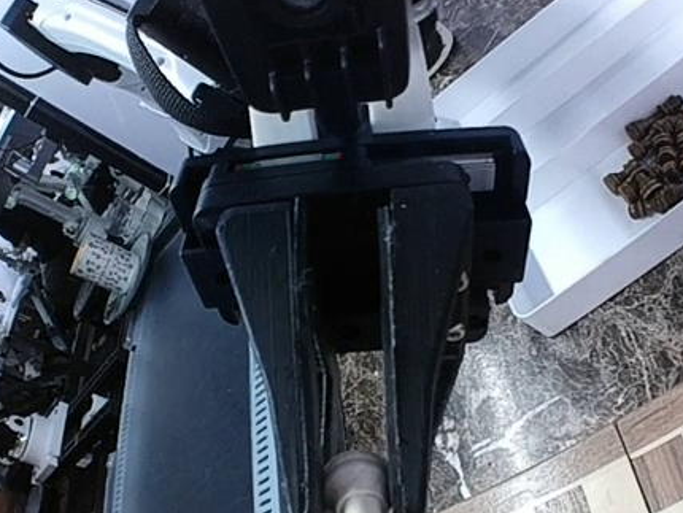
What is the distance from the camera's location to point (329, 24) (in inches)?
3.61

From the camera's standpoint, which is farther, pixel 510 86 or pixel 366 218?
pixel 510 86

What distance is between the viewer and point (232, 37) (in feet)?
0.304

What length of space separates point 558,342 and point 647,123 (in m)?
0.169

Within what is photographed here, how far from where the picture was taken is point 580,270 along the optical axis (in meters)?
0.332

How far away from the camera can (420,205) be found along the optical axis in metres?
0.126

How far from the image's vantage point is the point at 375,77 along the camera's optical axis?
0.104 metres

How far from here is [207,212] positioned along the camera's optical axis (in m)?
0.136

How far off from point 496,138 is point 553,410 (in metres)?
0.222

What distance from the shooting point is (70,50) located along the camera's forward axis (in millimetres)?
364

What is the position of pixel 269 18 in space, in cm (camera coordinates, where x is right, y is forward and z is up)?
(-1.3, 9.0, 4.2)

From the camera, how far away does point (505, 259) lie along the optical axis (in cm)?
16.0

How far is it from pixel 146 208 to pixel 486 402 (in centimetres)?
96.6

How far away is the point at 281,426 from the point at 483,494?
22.6cm

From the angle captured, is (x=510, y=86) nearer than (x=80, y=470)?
Yes

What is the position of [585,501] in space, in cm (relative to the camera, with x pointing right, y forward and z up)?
(12.3, 23.7, -12.3)

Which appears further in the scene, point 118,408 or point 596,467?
point 118,408
